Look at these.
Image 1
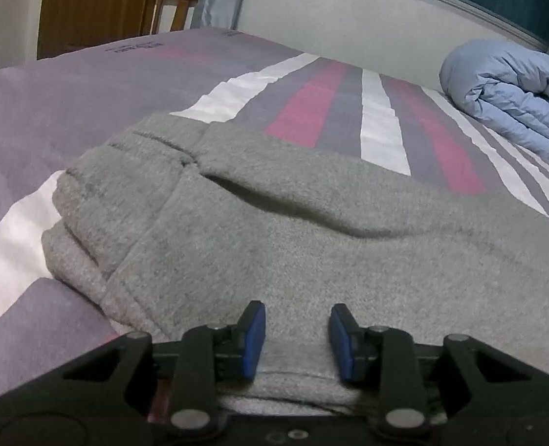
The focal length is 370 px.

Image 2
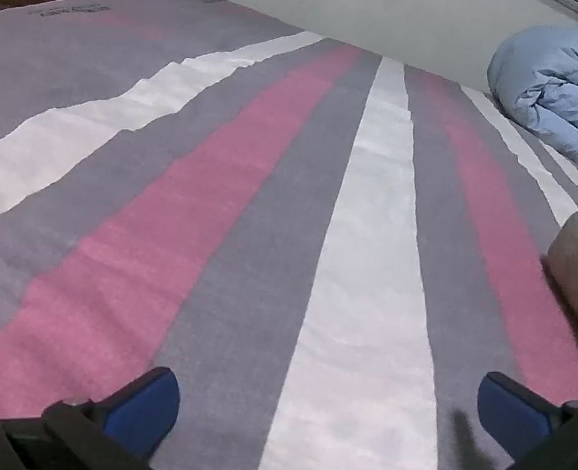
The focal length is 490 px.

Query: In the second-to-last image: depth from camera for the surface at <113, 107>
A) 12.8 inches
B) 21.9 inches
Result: A) 12.8 inches
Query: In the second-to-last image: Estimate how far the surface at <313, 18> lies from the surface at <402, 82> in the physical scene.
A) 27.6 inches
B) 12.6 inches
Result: A) 27.6 inches
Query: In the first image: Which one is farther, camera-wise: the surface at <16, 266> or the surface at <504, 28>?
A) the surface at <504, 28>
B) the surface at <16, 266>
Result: A) the surface at <504, 28>
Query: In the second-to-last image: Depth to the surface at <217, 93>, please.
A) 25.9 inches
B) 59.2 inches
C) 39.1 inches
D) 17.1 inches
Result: D) 17.1 inches
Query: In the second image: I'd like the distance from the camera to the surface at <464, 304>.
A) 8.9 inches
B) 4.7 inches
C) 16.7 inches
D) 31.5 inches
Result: A) 8.9 inches
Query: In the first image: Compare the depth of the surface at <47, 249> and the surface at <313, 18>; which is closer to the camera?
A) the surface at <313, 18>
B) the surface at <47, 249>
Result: B) the surface at <47, 249>
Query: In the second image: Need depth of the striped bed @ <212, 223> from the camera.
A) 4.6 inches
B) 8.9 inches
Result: B) 8.9 inches
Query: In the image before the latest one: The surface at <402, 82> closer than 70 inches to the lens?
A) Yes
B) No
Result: A) Yes
